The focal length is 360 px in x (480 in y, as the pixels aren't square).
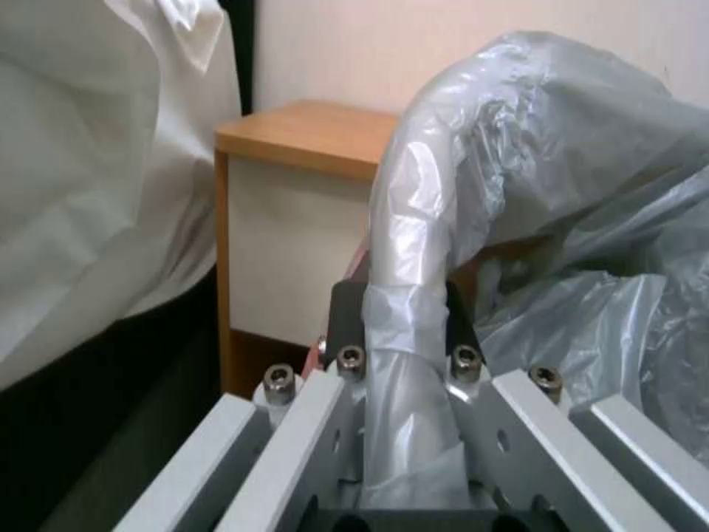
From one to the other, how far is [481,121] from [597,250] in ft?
0.264

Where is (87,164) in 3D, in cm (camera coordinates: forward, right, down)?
(22.0, -16.5, -4.8)

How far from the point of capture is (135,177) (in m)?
0.235

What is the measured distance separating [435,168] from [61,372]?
0.360m

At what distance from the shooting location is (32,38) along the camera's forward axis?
0.165 meters

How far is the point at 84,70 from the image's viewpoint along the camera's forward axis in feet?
0.606

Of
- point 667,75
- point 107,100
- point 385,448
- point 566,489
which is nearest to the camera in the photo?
point 566,489

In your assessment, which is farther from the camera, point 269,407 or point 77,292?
point 77,292

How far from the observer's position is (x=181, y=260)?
0.439 meters

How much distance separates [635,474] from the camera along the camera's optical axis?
0.233 feet

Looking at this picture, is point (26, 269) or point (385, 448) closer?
point (385, 448)

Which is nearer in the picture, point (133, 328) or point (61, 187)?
point (61, 187)

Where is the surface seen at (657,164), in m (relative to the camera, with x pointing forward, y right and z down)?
(0.137, 0.117, -0.030)

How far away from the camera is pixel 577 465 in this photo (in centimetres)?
6.6

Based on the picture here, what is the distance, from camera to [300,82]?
2.037 feet

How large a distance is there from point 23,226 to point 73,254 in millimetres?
33

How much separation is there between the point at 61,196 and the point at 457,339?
0.244 metres

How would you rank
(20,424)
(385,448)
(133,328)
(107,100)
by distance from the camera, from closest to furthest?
1. (385,448)
2. (107,100)
3. (20,424)
4. (133,328)

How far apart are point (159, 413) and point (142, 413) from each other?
42 mm

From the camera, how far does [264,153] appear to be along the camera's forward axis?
306mm

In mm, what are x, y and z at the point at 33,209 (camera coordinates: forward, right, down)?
(213, -192, -26)

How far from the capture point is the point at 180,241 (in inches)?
16.90

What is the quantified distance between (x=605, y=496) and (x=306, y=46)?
0.635m
